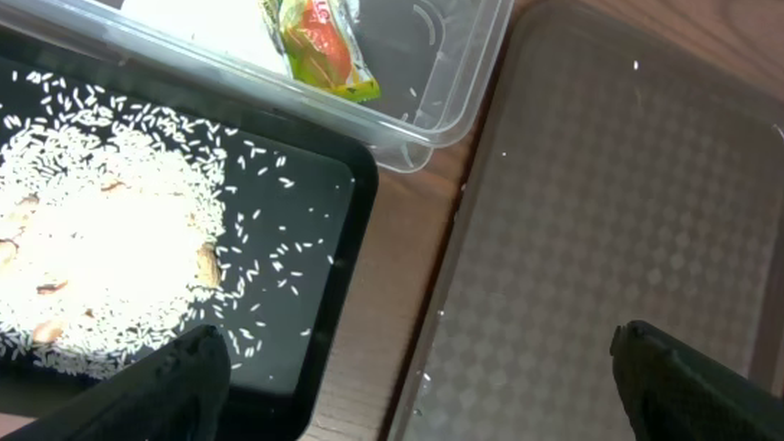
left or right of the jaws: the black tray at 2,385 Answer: left
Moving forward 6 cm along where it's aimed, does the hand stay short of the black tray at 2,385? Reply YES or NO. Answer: YES
